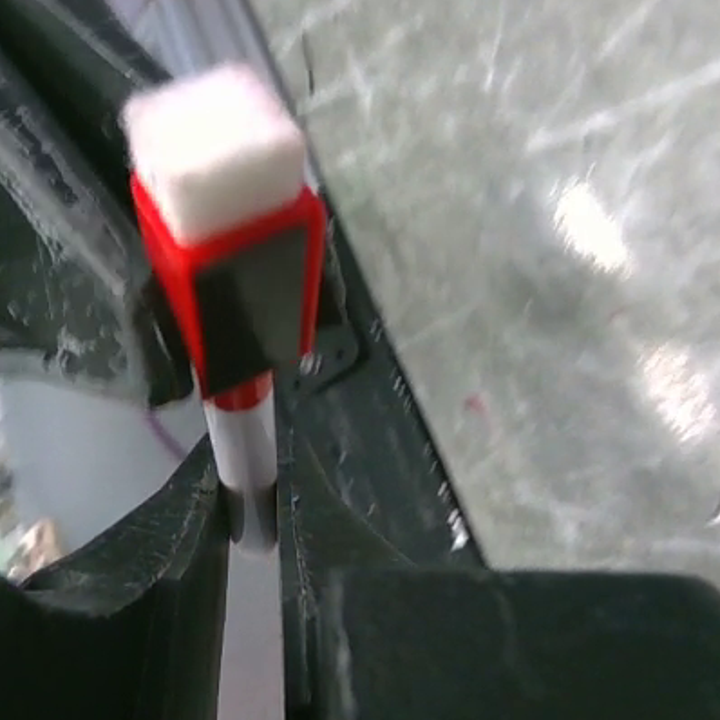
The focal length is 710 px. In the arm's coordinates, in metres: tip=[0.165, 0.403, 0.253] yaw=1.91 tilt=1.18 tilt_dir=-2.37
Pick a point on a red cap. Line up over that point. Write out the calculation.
Red cap: pixel (227, 236)
Spot straight below the gripper: (658, 442)
Offset right in the picture ≈ 0.068 m (measured parallel to the ground, though from here the point appears left of the landing spot)
Offset up in the picture ≈ 0.017 m
Picture right, in the arm's axes = (cos(yaw), sin(yaw)) = (cos(1.91), sin(1.91)) = (-0.333, 0.943)
Picture up, in the arm's axes = (-sin(yaw), cos(yaw)) = (-0.943, -0.333)
Move = offset right × picture right + offset up × picture up = 0.068 × (-0.333, 0.943) + 0.017 × (-0.943, -0.333) = (-0.039, 0.058) m
Target = tip + move = (0.165, 0.403) + (-0.039, 0.058) = (0.126, 0.461) m
Distance to move = √((-0.039)² + 0.058²) = 0.070 m
Lined up to begin with (within 0.02 m)? 0.070 ≥ 0.02, so no
